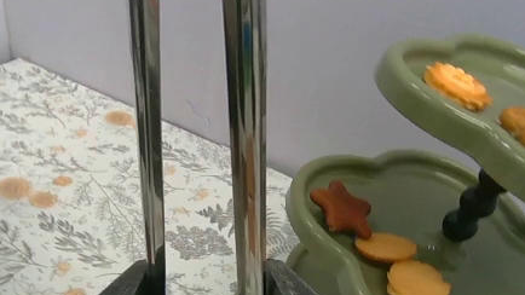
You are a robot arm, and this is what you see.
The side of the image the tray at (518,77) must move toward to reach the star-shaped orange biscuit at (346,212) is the left.
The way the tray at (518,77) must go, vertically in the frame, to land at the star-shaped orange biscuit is down.
